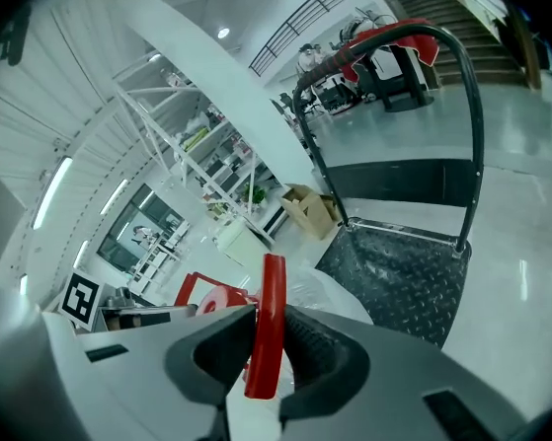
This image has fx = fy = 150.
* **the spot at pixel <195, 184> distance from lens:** 5.19 m
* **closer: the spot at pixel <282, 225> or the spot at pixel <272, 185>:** the spot at pixel <282, 225>
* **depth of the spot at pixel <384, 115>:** 1.21 m
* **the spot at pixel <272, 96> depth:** 5.85 m
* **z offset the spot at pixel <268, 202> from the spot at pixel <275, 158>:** 0.47 m
